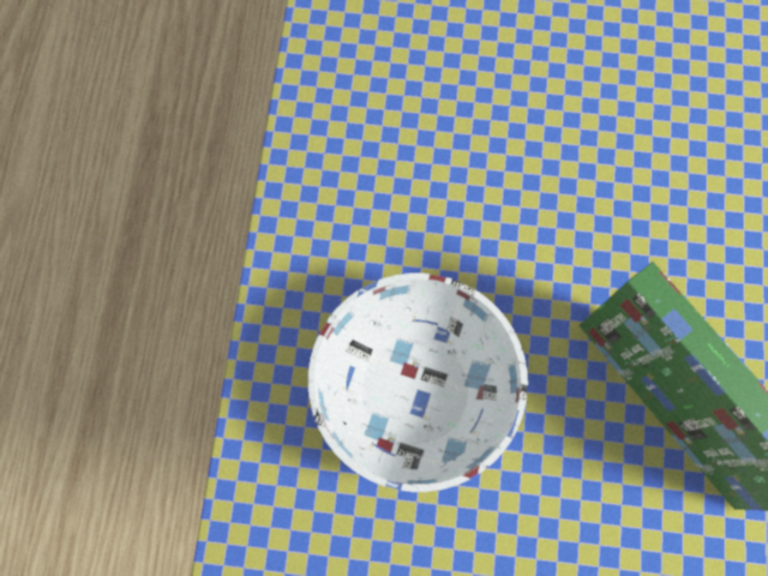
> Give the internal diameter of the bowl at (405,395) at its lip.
Around 15 cm.
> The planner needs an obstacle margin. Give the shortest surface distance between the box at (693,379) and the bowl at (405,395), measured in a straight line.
Around 6 cm.
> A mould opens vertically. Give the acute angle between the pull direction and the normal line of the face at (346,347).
Around 54°.
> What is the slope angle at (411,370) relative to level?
Around 0°.
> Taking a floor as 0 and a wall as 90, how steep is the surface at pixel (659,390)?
Around 90°.
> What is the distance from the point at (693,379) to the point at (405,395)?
Around 22 cm.
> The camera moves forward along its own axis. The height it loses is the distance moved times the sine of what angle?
Around 75°.
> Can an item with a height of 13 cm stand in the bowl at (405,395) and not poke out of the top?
No.
